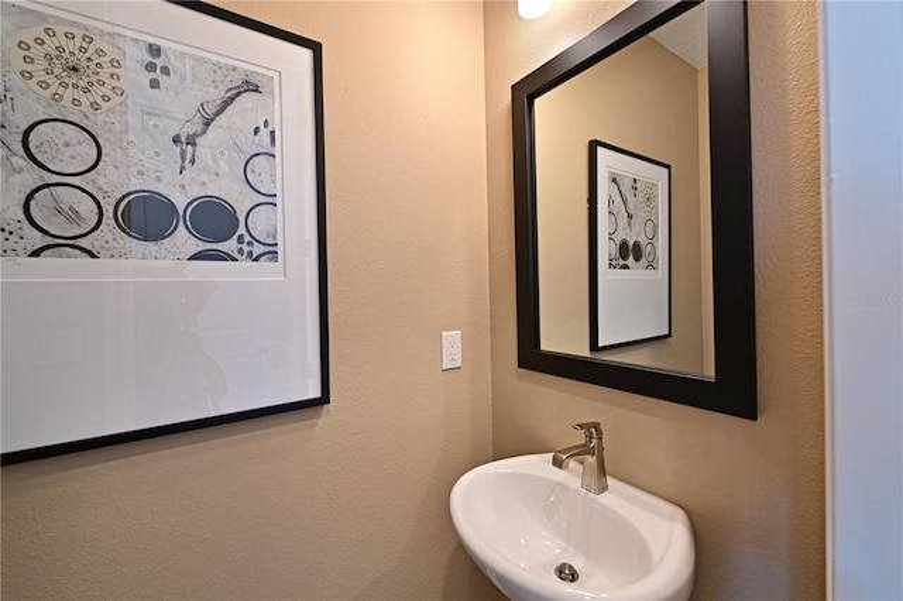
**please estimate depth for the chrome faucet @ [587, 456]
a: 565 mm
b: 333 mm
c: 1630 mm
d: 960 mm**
d

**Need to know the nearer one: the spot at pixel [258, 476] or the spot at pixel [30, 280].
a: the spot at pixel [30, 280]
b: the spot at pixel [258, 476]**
a

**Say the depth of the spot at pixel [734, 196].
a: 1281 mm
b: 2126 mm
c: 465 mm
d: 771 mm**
d

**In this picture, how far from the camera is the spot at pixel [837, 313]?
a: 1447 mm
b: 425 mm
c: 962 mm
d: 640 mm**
d

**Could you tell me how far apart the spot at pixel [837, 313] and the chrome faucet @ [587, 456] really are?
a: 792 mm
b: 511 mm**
b

